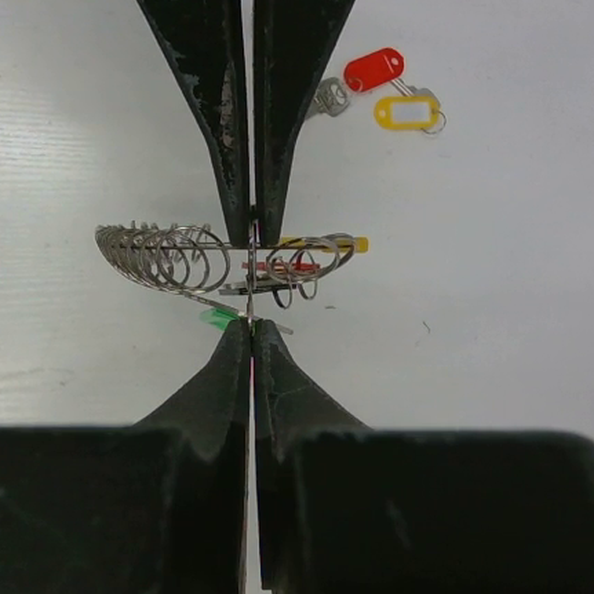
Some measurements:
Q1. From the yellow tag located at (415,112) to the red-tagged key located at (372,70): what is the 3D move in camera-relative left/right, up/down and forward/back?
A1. 0.032 meters left, 0.025 meters up, 0.011 meters back

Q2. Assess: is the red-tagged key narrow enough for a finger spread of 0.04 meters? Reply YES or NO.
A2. YES

